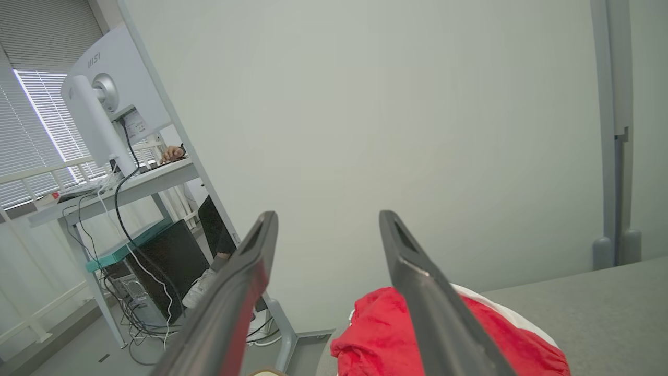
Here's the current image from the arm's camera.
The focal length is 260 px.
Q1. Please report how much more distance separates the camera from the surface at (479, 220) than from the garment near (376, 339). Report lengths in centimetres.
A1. 30.9 cm.

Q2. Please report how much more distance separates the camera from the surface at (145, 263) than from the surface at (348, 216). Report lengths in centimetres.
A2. 54.1 cm.

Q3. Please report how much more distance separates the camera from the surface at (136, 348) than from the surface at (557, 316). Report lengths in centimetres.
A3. 90.5 cm.

